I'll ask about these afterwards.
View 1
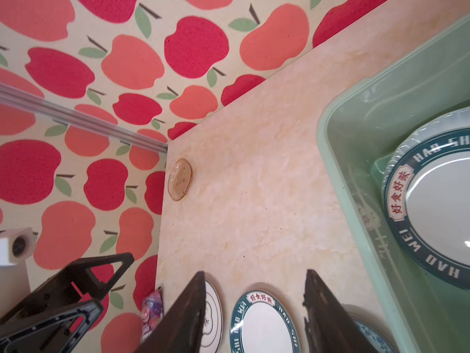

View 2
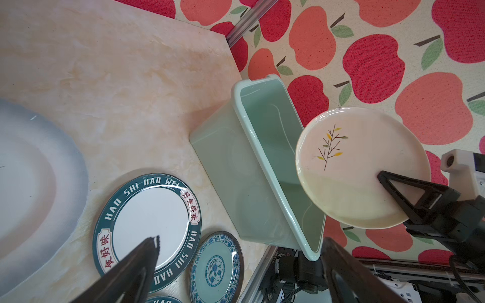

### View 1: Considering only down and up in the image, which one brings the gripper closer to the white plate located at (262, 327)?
down

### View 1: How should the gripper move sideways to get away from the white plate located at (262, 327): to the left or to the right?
left

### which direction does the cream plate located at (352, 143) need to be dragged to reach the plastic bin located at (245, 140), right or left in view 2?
left

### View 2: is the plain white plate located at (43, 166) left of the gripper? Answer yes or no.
yes

